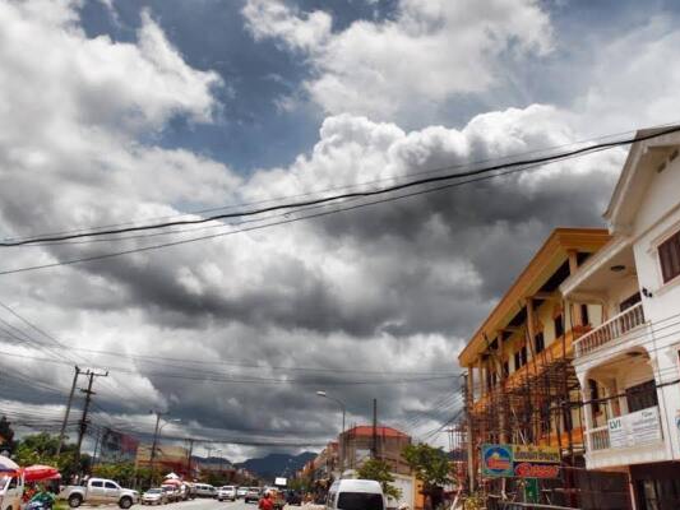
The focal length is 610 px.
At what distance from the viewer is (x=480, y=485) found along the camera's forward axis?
32.7 meters

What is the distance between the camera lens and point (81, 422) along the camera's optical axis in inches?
2133

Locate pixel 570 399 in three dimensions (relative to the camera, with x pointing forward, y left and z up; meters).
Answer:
(25.50, -9.70, -6.08)

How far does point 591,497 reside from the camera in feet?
76.3

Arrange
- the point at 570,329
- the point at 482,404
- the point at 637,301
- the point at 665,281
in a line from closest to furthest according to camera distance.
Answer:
the point at 665,281 < the point at 637,301 < the point at 570,329 < the point at 482,404

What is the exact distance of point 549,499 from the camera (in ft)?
80.8

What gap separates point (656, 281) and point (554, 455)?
25.5ft

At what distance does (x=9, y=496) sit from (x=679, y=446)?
24.4 m

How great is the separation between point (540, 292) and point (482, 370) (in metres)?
13.7

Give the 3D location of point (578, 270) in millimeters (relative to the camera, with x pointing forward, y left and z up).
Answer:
(21810, -8568, -574)

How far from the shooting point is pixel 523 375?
1169 inches

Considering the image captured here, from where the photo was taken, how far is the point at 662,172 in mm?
17257

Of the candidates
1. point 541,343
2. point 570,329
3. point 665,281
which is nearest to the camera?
point 665,281

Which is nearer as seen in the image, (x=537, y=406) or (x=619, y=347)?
(x=619, y=347)

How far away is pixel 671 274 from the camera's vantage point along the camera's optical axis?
16.7m

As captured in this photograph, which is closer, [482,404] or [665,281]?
[665,281]

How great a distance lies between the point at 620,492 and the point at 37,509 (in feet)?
70.9

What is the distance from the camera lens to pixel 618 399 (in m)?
21.4

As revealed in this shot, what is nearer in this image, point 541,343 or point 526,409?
point 526,409

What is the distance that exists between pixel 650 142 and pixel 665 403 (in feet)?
23.4

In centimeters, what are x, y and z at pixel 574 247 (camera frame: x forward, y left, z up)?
(2360, -912, 27)

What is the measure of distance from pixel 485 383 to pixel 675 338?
83.4 feet

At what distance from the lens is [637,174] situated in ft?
58.2
